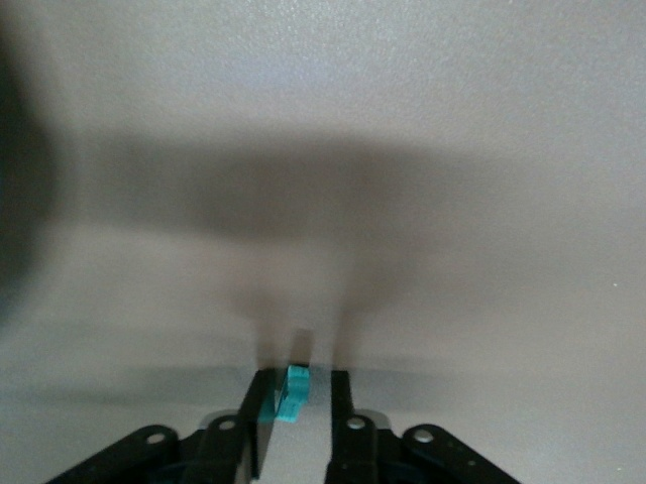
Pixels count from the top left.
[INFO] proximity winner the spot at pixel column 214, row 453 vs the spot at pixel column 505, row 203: the spot at pixel column 214, row 453
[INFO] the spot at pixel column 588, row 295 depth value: 6 in
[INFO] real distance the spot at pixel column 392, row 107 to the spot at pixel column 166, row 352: 5 in
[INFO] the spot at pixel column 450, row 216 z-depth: 5 in
